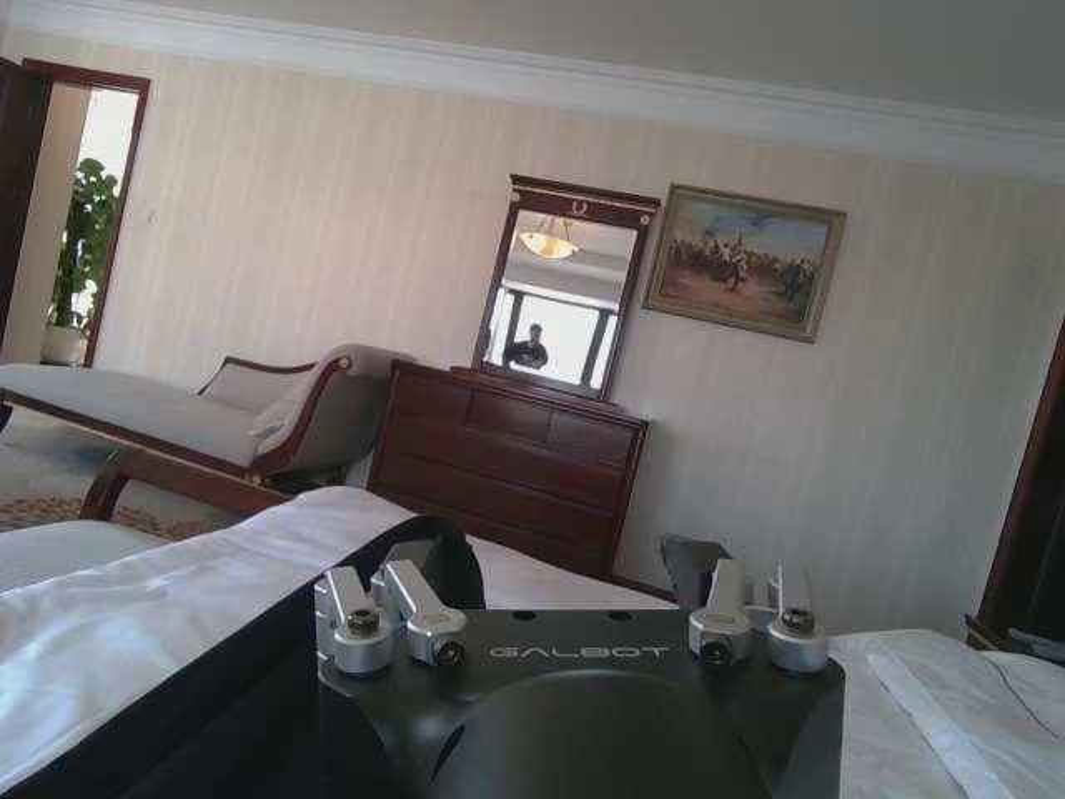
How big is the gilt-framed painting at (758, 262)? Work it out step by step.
Physical span: about 79.4 cm
Endpoints: (660, 242), (829, 277)
Span in pixels = sqrt((829 - 660)^2 + (277 - 242)^2) = 173 px
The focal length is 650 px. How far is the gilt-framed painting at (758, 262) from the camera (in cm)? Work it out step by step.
Depth = focal length * physical span / span in pixels = 650 * 79.4 / 173 = 298.3 cm
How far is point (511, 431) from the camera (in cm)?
284.5
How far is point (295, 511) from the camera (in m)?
1.189
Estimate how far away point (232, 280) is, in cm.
370.9
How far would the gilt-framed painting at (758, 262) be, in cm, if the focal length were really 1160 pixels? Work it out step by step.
Depth = focal length * physical span / span in pixels = 1160 * 79.4 / 173 = 532.4 cm
